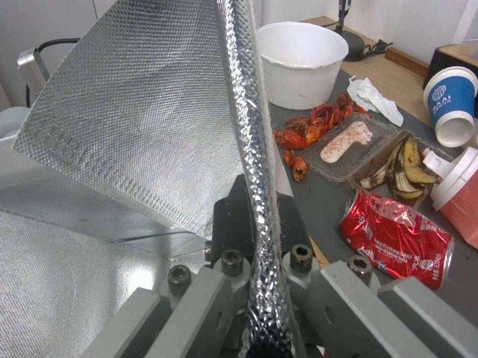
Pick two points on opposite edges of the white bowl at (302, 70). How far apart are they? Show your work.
Physical size ≈ 20.5 cm
Endpoints: (302, 23), (302, 109)
Size in the image = 109 − 23 = 86 px
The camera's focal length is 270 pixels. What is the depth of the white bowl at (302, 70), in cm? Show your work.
Distance = focal length × physical size / size in the image = 270 × 20.5 / 86 = 64.4 cm
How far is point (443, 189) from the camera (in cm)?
38.8
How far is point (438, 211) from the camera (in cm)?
40.8
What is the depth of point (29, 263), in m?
0.227
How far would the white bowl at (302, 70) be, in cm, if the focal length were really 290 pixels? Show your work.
Distance = focal length × physical size / size in the image = 290 × 20.5 / 86 = 69.1 cm
